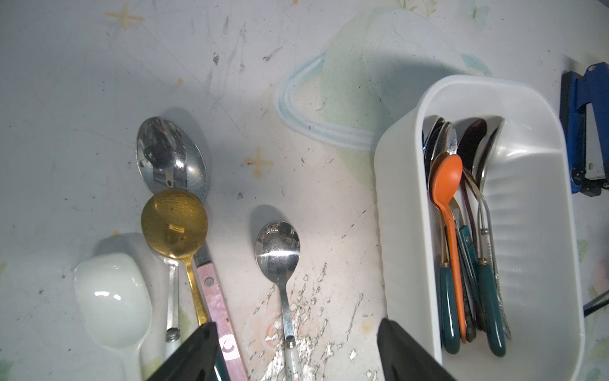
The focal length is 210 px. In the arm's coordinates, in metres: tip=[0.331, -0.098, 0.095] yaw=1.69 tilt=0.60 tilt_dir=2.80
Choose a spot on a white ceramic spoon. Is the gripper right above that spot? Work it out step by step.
White ceramic spoon: pixel (113, 298)
Where the gripper would land: (270, 276)
Error right in the picture ~ -0.101 m
Error up in the picture ~ -0.004 m
Picture right, in the arm's axes = (cos(yaw), sin(yaw)) = (cos(1.69), sin(1.69)) = (-0.119, 0.993)
Picture up, in the arm's axes = (-sin(yaw), cos(yaw)) = (-0.993, -0.119)
Move = error right * picture right + error up * picture up = -0.101 * (-0.119, 0.993) + (-0.004) * (-0.993, -0.119) = (0.016, -0.100) m
Target = tip + move = (0.331, -0.098) + (0.016, -0.100) = (0.347, -0.198) m
Length of the move = sqrt(0.016**2 + (-0.100)**2) = 0.101 m
Lined up (within 0.02 m)? 0.101 >= 0.02, so no
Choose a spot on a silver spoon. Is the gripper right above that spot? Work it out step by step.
Silver spoon: pixel (278, 242)
Where the gripper would land: (270, 276)
Error right in the picture ~ 0.004 m
Error up in the picture ~ 0.027 m
Picture right, in the arm's axes = (cos(yaw), sin(yaw)) = (cos(1.69), sin(1.69)) = (-0.119, 0.993)
Picture up, in the arm's axes = (-sin(yaw), cos(yaw)) = (-0.993, -0.119)
Move = error right * picture right + error up * picture up = 0.004 * (-0.119, 0.993) + 0.027 * (-0.993, -0.119) = (-0.027, 0.001) m
Target = tip + move = (0.331, -0.098) + (-0.027, 0.001) = (0.304, -0.097) m
Length of the move = sqrt((-0.027)**2 + 0.001**2) = 0.027 m
Lined up (within 0.02 m)? 0.027 >= 0.02, so no
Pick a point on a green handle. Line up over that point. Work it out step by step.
Green handle: pixel (493, 324)
Where the gripper would land: (270, 276)
Error right in the picture ~ 0.216 m
Error up in the picture ~ -0.054 m
Picture right, in the arm's axes = (cos(yaw), sin(yaw)) = (cos(1.69), sin(1.69)) = (-0.119, 0.993)
Picture up, in the arm's axes = (-sin(yaw), cos(yaw)) = (-0.993, -0.119)
Move = error right * picture right + error up * picture up = 0.216 * (-0.119, 0.993) + (-0.054) * (-0.993, -0.119) = (0.028, 0.221) m
Target = tip + move = (0.331, -0.098) + (0.028, 0.221) = (0.359, 0.123) m
Length of the move = sqrt(0.028**2 + 0.221**2) = 0.223 m
Lined up before the move (within 0.02 m)? 0.223 >= 0.02, so no
